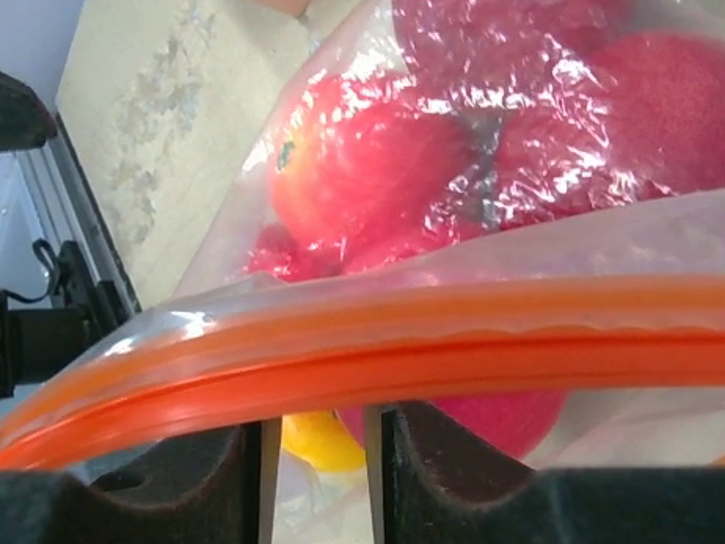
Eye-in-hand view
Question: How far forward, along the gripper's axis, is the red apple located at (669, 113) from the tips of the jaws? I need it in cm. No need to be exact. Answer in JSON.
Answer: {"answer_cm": 4}

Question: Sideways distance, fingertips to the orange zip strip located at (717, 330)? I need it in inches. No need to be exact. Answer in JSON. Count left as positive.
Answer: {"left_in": -2}

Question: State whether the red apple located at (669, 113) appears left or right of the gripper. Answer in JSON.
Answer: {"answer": "right"}

